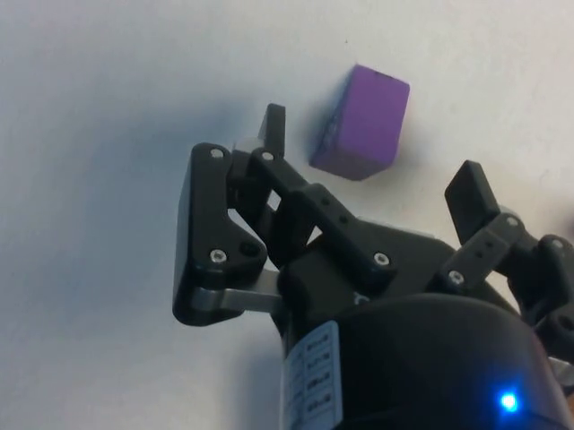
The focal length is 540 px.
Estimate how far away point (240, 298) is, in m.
0.14
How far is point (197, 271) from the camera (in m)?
0.14
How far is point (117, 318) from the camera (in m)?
0.36
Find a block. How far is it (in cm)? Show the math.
Pixel: (361, 123)
Edges: (343, 177), (391, 76)
Size in pixels = √((391 - 343)² + (177 - 76)²) = 112 px
Real size ≈ 5.6 cm
Distance = focal length × real size / size in pixels = 540 × 5.6 / 112 = 27.0 cm
